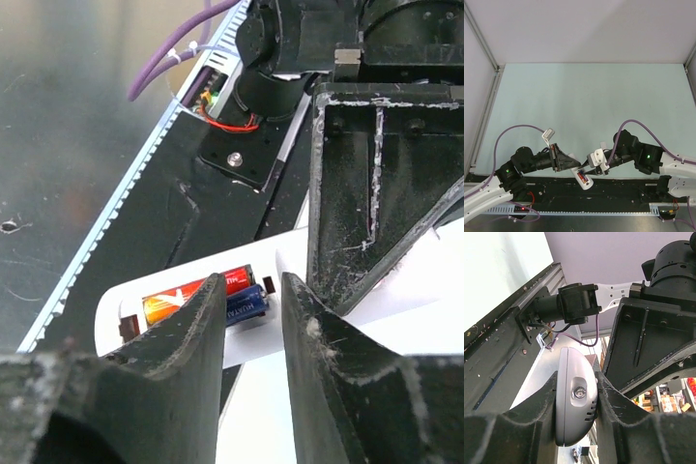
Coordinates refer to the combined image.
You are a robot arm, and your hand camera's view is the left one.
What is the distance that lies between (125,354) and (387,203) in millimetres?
110

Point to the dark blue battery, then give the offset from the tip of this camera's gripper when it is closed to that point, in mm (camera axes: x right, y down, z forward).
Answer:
(246, 305), offset (-2, 10, 6)

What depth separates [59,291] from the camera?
1.088 feet

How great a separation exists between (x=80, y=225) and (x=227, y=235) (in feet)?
0.410

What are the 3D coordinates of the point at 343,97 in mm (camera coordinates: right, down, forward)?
(41, -49, 150)

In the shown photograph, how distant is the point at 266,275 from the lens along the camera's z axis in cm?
16.4

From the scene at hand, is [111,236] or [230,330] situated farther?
[111,236]

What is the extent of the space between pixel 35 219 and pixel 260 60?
227 millimetres

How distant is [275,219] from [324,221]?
0.247 m

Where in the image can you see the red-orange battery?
(188, 294)

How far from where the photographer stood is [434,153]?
0.153 m

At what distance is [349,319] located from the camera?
6.16 inches

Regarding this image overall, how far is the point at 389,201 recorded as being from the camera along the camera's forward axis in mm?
149

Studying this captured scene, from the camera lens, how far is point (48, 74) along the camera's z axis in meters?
0.413

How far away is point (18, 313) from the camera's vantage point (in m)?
0.320

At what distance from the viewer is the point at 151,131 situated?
40.7 cm

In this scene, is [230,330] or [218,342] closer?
[218,342]

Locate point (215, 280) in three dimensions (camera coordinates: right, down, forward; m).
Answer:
(-0.005, 0.015, 0.132)

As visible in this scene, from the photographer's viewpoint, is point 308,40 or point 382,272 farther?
point 308,40
